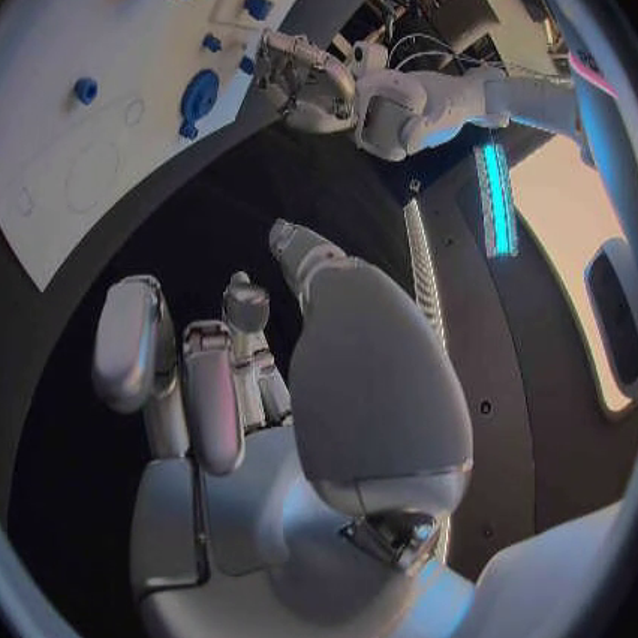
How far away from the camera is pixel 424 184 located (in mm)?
2572

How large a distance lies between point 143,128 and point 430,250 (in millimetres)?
2356

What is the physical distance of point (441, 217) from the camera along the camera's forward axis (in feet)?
6.747

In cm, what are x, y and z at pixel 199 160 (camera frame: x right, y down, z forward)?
(-23.2, -25.1, 30.7)

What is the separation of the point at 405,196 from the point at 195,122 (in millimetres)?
3206

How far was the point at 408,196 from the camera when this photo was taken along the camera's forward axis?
2713mm

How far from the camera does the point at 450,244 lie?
1794 mm

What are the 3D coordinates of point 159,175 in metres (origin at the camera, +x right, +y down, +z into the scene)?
(-0.237, -0.172, 0.212)

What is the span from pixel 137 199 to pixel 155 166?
0.052 meters

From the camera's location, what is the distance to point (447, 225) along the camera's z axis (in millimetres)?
1935

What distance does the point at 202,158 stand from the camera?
12.14 inches

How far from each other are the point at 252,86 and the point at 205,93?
19.0cm

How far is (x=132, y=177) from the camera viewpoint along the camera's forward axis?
147mm

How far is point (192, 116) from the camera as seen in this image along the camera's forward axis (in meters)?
0.168

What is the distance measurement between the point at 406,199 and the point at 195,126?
3189mm

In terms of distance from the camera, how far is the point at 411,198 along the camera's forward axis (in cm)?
270.5

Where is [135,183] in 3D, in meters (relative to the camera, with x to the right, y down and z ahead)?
(-0.220, -0.131, 0.158)
